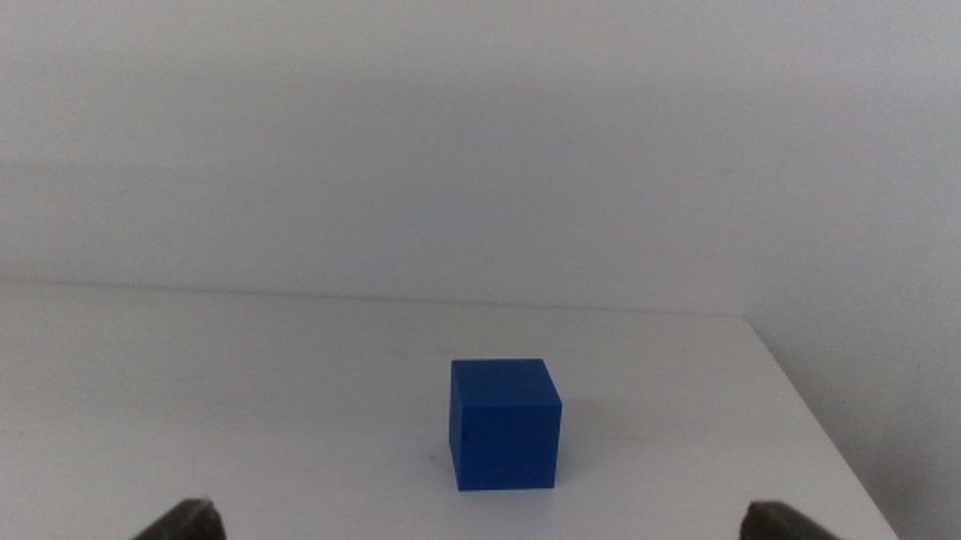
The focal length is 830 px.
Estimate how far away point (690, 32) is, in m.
0.573
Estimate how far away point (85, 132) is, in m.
0.630
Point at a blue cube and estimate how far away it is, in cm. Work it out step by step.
Position in the image: (505, 424)
Edge pixels: (506, 359), (506, 489)
Size in pixels = 489 - 359 = 130 px
Physical size ≈ 6.8 cm
Distance from the camera = focal length * physical size / size in pixels = 830 * 6.8 / 130 = 43.4 cm
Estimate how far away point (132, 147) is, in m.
0.633
